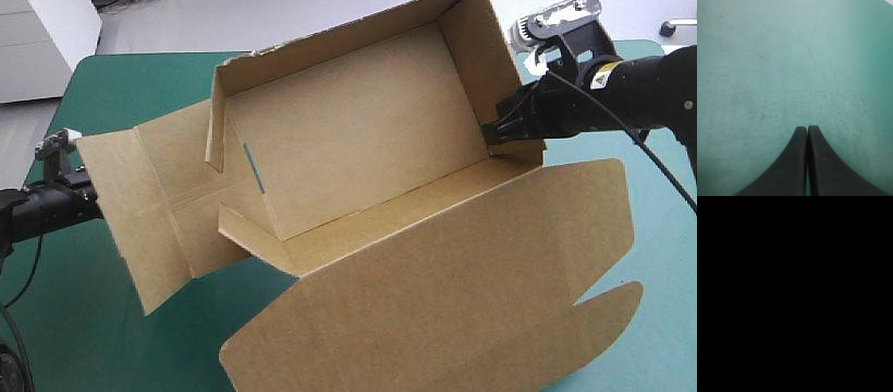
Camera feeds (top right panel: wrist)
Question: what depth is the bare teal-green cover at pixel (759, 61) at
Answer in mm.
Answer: 277 millimeters

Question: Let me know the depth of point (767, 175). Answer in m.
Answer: 0.072 meters

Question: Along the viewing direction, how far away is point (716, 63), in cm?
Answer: 24.3 centimeters

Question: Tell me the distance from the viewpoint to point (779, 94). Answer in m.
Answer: 0.279 meters

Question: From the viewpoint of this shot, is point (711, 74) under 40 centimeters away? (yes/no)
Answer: yes

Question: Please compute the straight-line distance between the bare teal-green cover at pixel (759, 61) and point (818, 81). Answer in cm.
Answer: 10.4 centimeters

